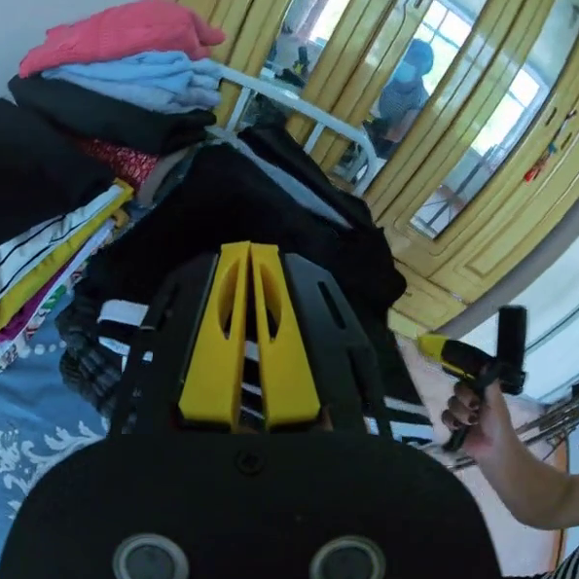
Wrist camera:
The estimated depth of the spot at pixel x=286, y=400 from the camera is 7 centimeters.
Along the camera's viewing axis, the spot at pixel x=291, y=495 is 5 centimeters out.
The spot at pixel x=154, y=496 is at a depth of 4 centimeters.
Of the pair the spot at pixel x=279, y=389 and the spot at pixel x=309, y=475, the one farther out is the spot at pixel x=279, y=389.
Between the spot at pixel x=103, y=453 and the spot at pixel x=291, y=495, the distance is 4 centimeters.
